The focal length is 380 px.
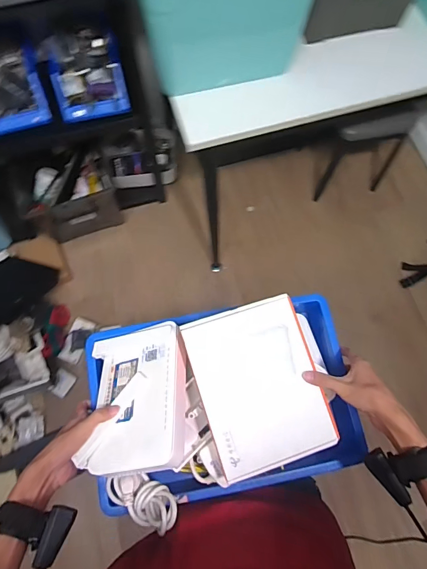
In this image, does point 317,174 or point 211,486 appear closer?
point 211,486

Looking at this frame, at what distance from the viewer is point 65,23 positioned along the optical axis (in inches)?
48.54

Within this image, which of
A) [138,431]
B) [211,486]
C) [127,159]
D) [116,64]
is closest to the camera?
[138,431]

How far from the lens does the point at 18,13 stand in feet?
3.871

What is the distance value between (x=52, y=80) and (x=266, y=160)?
3.264ft

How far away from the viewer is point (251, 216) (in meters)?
1.738

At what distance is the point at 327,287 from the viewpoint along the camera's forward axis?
70.42 inches

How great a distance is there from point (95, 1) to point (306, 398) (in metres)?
1.364

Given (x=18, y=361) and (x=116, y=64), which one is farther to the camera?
(x=18, y=361)

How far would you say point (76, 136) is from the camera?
1593 millimetres

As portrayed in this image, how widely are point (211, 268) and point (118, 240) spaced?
0.439 metres

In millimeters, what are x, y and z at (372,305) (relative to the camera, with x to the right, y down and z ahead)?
(727, 98, 1728)

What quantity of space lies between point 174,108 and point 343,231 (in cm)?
104.4

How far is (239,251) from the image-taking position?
5.567 feet

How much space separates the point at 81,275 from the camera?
5.417ft

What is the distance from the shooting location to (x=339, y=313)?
5.810ft

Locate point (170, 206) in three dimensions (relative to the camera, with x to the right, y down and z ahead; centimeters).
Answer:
(-19.8, -36.3, 176.7)

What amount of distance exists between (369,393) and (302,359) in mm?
106

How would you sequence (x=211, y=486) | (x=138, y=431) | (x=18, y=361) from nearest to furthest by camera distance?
(x=138, y=431)
(x=211, y=486)
(x=18, y=361)

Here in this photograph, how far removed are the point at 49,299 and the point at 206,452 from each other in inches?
47.64

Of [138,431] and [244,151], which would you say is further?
[244,151]

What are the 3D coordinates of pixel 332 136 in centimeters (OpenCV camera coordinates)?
(53.5, -66.4, 170.3)

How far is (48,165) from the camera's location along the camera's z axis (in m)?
1.604
